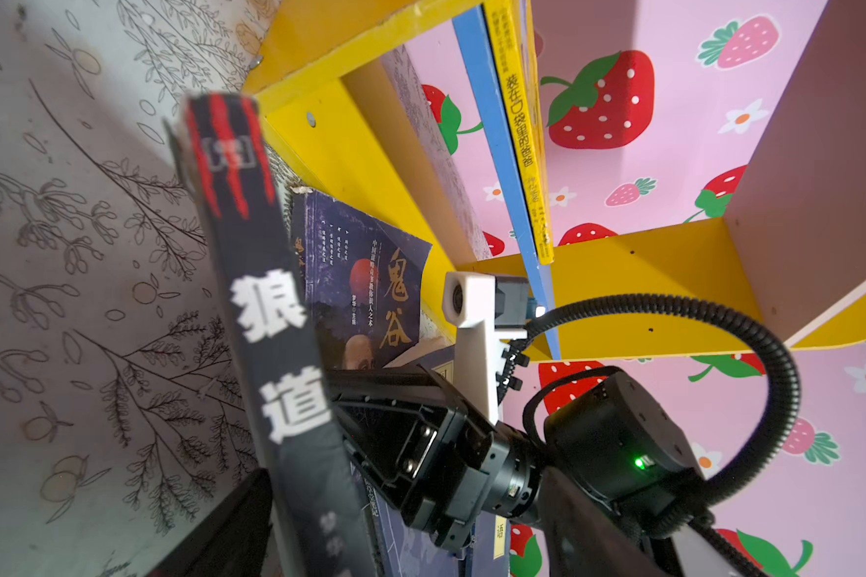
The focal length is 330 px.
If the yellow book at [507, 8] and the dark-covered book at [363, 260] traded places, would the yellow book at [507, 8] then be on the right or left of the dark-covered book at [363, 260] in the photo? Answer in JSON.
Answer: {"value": "left"}
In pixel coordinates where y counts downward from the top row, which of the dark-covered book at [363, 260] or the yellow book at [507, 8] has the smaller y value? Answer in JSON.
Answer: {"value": "the yellow book"}
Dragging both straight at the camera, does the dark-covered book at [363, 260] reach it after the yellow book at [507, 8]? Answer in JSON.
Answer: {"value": "yes"}
